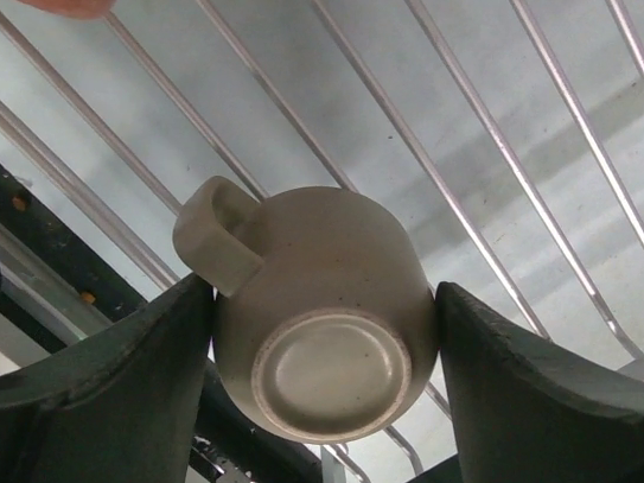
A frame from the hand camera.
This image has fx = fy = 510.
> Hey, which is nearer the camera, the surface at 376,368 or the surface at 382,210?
The surface at 376,368.
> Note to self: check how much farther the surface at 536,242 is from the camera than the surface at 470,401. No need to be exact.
Around 112mm.
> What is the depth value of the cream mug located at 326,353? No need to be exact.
Around 117mm.
